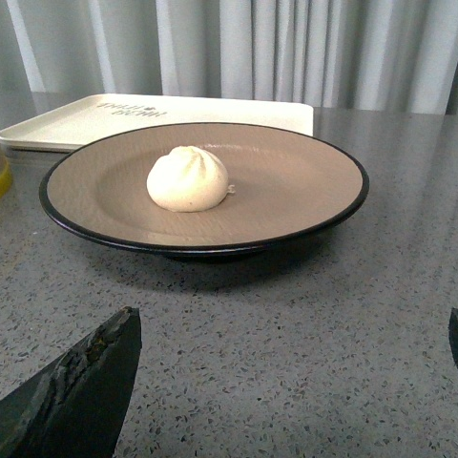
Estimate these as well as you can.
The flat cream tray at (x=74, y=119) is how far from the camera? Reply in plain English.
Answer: Relative to the camera, the flat cream tray at (x=74, y=119) sits at a depth of 57.9 cm.
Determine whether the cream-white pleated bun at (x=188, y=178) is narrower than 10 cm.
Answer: Yes
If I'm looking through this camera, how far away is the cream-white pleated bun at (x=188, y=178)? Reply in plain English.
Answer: Looking through the camera, the cream-white pleated bun at (x=188, y=178) is about 25.1 cm away.
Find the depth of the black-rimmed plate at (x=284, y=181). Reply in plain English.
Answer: The camera sees the black-rimmed plate at (x=284, y=181) at a depth of 30.9 cm.
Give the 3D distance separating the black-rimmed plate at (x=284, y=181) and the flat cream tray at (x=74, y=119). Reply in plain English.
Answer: The 3D distance between the black-rimmed plate at (x=284, y=181) and the flat cream tray at (x=74, y=119) comes to 42.6 cm.
